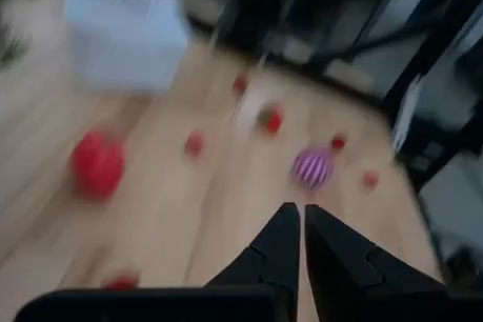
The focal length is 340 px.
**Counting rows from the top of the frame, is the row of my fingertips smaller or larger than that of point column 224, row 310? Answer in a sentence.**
The row number is smaller for the fingertips.

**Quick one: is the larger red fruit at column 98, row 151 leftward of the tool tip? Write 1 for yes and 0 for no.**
1

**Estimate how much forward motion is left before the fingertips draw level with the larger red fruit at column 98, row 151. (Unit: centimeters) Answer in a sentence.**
In the gripper's forward direction, the gap from the tips to the larger red fruit at column 98, row 151 measures 20.7 centimeters.

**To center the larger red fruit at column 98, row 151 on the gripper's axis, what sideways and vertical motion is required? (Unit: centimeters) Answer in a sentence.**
The sideways and vertical offset from the gripper's axis to the larger red fruit at column 98, row 151 is 17.3 centimeters left and 4.2 centimeters down.

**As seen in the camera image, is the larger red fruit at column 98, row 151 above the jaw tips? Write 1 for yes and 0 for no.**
1.

